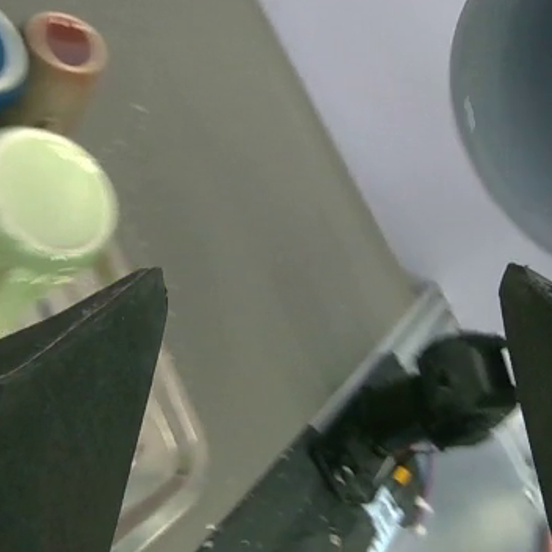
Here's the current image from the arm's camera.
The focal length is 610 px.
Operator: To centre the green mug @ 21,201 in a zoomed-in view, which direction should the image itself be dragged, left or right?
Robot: right
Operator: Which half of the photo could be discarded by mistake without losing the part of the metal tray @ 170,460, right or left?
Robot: right
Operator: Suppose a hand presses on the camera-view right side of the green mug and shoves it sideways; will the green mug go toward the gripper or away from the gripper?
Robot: away from the gripper
